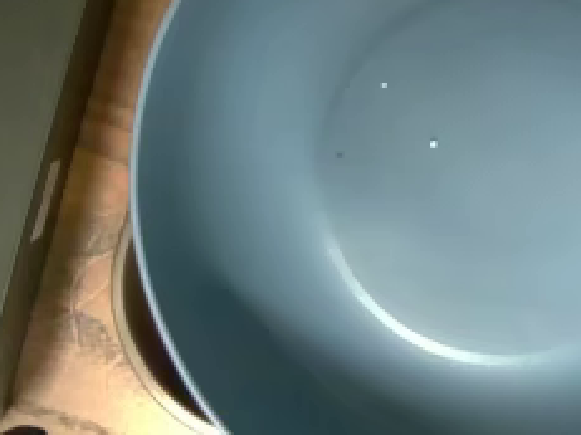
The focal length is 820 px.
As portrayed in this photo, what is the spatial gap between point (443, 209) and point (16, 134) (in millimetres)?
128

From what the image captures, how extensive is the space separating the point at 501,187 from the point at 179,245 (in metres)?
0.097

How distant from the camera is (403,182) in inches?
9.69

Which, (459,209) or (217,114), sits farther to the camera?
(459,209)

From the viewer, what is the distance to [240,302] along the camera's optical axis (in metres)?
0.236

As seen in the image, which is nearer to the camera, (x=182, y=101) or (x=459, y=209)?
(x=182, y=101)

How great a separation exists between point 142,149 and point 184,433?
0.102 metres

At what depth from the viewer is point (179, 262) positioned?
218 mm

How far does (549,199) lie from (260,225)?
0.088 metres

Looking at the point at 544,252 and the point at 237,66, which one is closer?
the point at 237,66

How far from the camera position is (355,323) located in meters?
0.250

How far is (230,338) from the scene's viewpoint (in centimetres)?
22.8

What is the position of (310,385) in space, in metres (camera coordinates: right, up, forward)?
(0.007, -0.048, 0.240)

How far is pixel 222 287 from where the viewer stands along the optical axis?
0.232m

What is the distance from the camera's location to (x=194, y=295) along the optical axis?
22.2 centimetres

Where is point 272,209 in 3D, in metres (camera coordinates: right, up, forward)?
(-0.004, 0.002, 0.242)

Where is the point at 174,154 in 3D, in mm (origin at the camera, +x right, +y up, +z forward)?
(-29, 16, 216)

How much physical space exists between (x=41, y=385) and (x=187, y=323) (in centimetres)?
7.3

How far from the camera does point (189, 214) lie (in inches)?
8.77

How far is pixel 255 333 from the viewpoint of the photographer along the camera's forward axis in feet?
0.775

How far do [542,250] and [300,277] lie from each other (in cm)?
7.4
